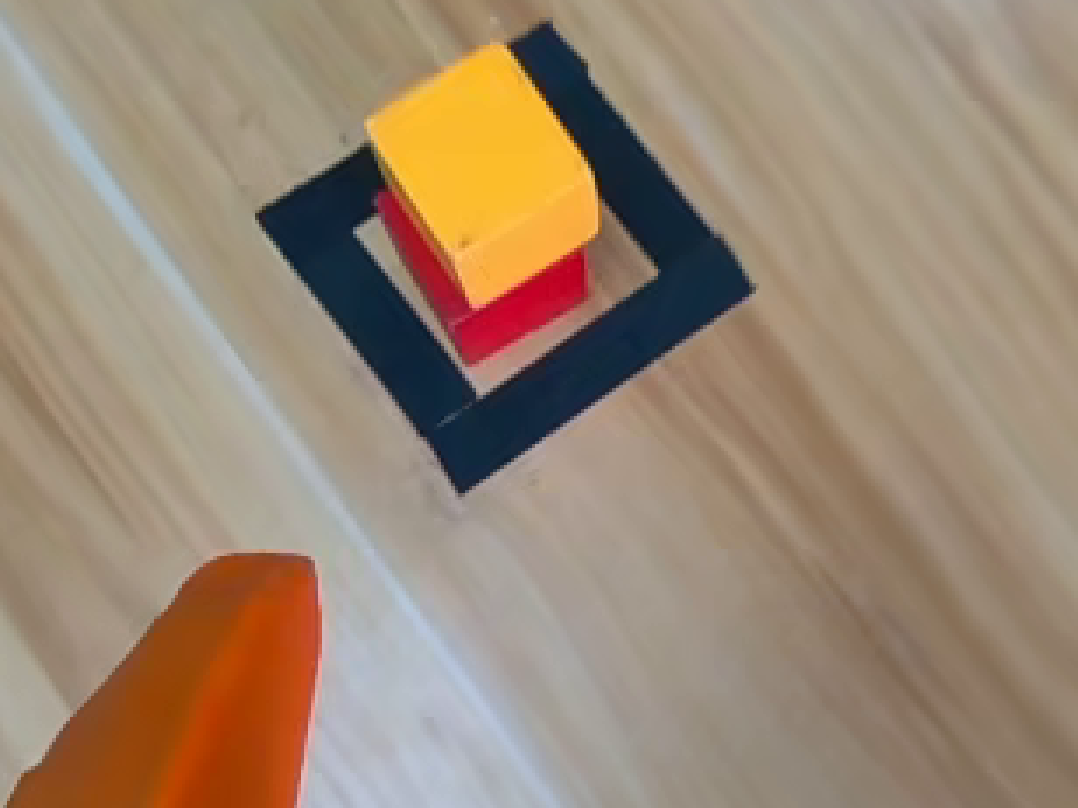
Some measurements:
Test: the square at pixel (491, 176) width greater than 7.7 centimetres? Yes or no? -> No.
